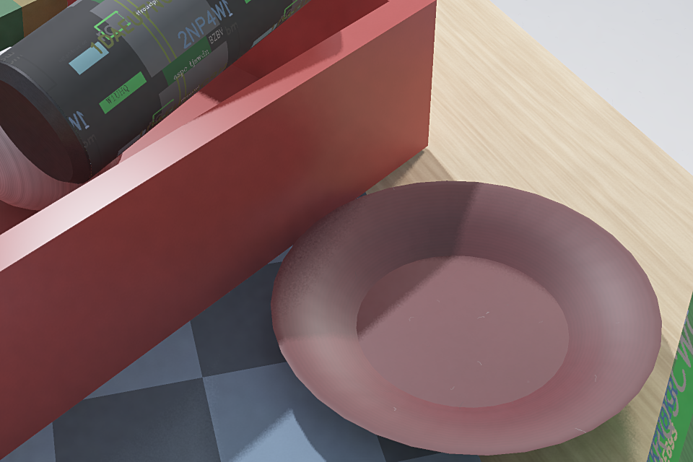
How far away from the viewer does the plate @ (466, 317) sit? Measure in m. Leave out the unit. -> 0.443
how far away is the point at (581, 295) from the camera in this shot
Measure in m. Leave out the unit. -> 0.446
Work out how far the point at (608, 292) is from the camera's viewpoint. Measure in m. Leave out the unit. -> 0.442
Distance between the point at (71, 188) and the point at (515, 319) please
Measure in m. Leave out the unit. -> 0.181
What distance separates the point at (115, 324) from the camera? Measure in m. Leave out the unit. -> 0.413
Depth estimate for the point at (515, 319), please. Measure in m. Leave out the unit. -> 0.443
